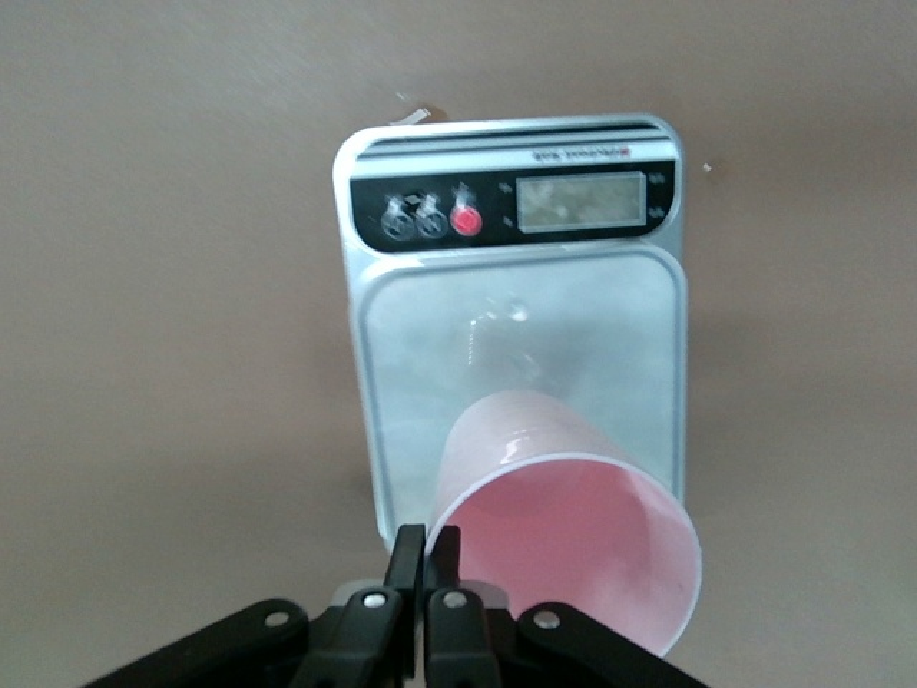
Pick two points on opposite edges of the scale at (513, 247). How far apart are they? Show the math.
True size ~ 14.3 cm
Edge pixels: (352, 341), (685, 301)
Size in pixels = sqrt((685 - 352)**2 + (341 - 301)**2) = 335 px
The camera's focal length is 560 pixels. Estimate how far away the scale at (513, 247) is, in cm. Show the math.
Depth = focal length * true size / size in pixels = 560 * 14.3 / 335 = 23.9 cm
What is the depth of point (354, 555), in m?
0.30
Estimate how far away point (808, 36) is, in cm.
24.3
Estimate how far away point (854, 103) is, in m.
0.25
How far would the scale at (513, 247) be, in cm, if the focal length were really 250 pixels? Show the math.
Depth = focal length * true size / size in pixels = 250 * 14.3 / 335 = 10.7 cm
